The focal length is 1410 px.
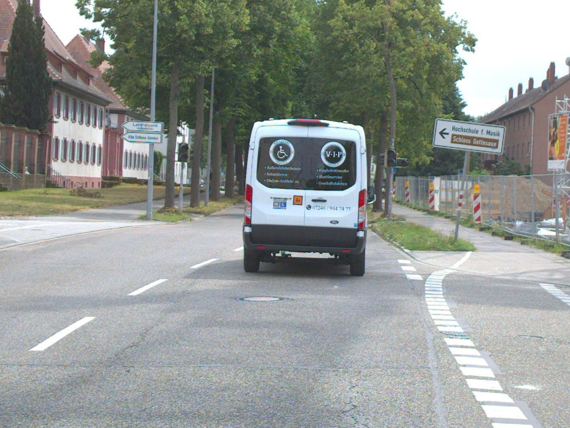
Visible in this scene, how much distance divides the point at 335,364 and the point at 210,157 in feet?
175

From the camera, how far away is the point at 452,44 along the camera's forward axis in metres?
60.2

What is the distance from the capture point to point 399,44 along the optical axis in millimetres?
59841

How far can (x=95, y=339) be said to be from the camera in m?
13.1

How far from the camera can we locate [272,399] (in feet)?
31.5

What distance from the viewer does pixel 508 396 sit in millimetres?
10121

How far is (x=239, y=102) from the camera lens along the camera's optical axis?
76926mm

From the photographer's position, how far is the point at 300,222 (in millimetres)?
21742

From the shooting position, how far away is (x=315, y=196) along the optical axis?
2177 centimetres

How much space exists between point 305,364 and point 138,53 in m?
42.3

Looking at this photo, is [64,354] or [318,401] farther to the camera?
[64,354]

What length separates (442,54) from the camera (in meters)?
60.7

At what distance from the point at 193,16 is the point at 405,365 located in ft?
129

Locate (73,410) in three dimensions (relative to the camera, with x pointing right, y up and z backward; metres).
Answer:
(-1.37, -1.26, -9.11)

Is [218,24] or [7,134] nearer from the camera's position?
[218,24]

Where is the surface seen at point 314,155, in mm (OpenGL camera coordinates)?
(465, 902, -21714)

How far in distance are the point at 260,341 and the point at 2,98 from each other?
6465 cm

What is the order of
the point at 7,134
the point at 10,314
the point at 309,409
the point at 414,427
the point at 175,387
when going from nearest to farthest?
the point at 414,427
the point at 309,409
the point at 175,387
the point at 10,314
the point at 7,134

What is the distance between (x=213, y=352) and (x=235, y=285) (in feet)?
24.9

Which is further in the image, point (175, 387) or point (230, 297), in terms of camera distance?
point (230, 297)

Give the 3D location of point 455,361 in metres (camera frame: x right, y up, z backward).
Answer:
(1.47, -1.26, -12.08)

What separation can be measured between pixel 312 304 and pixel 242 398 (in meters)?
7.57

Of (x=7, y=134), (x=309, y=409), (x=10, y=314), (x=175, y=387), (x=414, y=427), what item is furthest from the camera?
(x=7, y=134)
